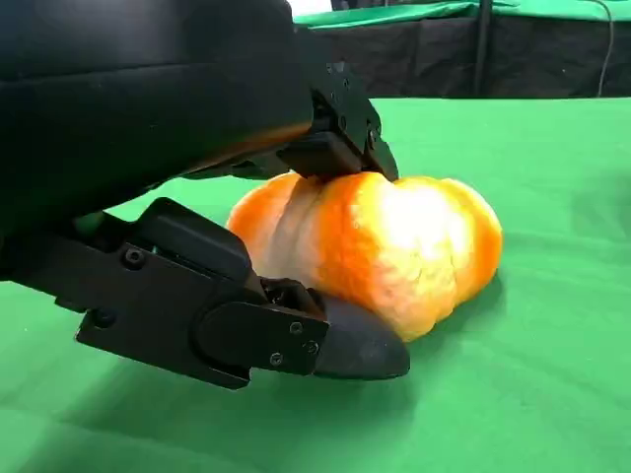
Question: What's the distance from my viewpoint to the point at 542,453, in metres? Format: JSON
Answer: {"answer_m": 0.099}

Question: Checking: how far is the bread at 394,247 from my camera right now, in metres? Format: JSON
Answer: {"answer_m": 0.110}

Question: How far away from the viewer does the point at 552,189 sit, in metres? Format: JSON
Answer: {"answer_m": 0.224}

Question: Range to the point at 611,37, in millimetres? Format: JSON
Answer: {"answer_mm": 732}

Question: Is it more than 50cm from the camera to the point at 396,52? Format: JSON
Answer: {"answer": true}

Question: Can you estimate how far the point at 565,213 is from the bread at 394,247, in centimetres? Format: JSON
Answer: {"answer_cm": 13.7}

